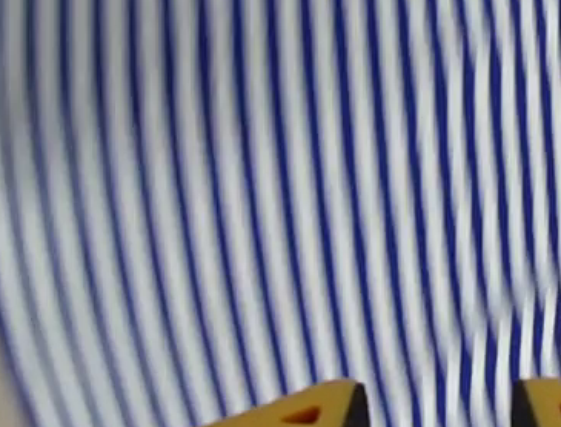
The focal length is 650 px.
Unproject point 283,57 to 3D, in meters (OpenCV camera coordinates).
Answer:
(0.000, -0.041, 0.168)

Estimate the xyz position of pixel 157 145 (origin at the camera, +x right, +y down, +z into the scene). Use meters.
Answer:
(-0.032, -0.016, 0.163)

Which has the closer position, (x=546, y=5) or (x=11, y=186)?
(x=11, y=186)

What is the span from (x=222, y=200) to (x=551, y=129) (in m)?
0.106

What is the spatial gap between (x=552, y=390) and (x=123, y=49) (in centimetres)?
12.6

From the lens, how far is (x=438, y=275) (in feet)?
0.614

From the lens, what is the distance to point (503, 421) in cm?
20.0

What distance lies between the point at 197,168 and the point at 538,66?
0.110 meters

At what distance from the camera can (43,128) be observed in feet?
0.508

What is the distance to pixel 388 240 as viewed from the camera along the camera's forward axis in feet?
0.596

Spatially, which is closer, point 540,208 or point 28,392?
point 28,392

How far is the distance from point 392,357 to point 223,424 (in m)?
0.114

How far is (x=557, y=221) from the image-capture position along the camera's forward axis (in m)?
0.196

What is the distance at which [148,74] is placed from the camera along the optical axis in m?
0.160

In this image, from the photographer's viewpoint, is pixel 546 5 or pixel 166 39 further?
pixel 546 5

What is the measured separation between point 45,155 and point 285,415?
10.2 centimetres

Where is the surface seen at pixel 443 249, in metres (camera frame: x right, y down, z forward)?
(0.047, 0.011, 0.186)

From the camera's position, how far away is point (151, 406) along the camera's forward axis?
0.558 feet

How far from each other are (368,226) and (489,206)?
0.040 meters

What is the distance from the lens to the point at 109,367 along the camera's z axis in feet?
0.545

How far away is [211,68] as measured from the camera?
0.163m
